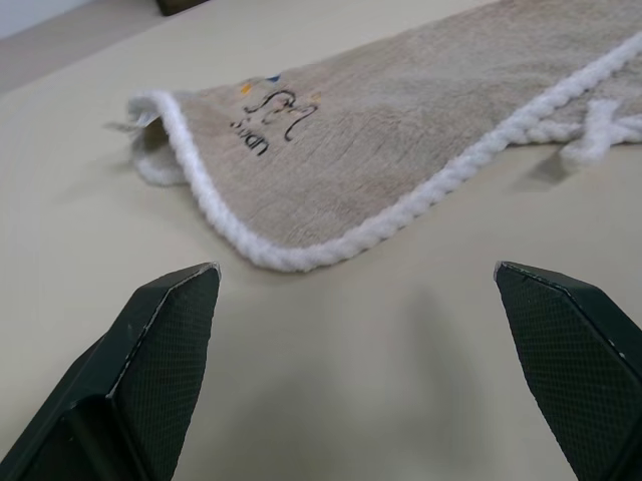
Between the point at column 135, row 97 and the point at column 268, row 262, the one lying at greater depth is the point at column 135, row 97.
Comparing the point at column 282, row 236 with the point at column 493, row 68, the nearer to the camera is the point at column 282, row 236.
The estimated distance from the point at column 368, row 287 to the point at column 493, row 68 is 0.153 m.
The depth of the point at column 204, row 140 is 0.225 m.
